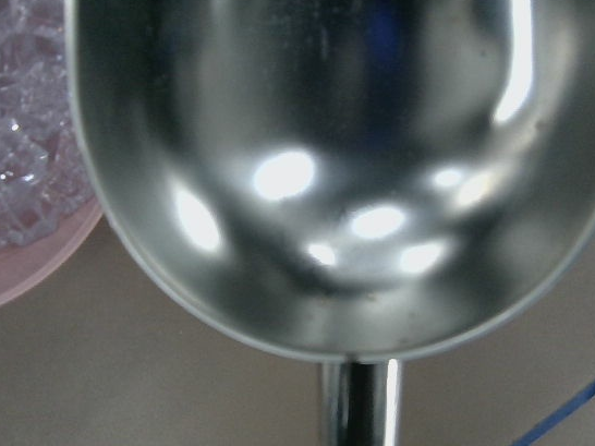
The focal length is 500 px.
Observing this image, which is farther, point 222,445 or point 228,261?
point 222,445

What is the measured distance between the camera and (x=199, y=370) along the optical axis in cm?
30.9

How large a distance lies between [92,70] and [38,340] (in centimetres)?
24.0

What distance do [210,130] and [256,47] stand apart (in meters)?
0.021

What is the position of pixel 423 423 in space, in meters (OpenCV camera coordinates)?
(0.084, 0.134, 0.331)

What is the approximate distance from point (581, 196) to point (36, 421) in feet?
1.077

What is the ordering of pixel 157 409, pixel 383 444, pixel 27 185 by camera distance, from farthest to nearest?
1. pixel 157 409
2. pixel 27 185
3. pixel 383 444

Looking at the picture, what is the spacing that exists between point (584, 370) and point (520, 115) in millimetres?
284

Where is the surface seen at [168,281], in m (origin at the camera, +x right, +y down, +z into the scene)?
(-0.027, 0.012, 0.106)

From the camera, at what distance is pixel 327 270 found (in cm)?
11.1

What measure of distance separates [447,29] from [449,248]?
0.158ft

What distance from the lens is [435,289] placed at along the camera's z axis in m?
0.107

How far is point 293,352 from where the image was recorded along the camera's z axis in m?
0.103

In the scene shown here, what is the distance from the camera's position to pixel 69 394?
1.009 feet

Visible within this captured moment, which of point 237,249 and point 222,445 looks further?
point 222,445

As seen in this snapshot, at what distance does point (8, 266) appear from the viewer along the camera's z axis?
0.708ft

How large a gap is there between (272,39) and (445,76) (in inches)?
1.55

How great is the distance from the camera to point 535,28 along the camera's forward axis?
0.110m

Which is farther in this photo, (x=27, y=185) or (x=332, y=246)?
(x=27, y=185)

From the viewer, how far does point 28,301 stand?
0.949 feet

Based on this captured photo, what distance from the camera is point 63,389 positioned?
12.06 inches

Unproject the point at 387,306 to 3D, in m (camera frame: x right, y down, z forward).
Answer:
(0.019, 0.018, 0.105)

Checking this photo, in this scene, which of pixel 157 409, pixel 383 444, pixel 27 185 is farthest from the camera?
pixel 157 409
